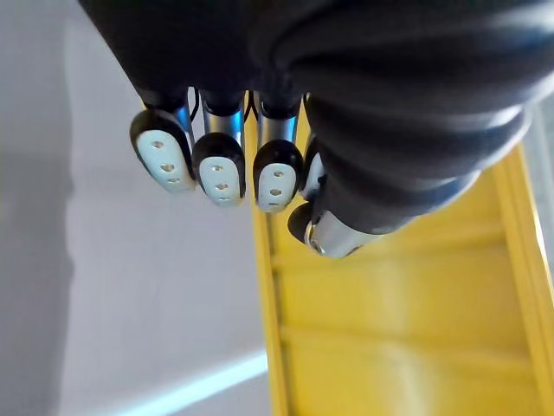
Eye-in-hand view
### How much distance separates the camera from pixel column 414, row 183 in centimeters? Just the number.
6.4

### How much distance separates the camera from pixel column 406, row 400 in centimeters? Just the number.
20.5

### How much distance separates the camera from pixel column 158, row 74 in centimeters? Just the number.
7.6

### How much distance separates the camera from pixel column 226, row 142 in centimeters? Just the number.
11.1

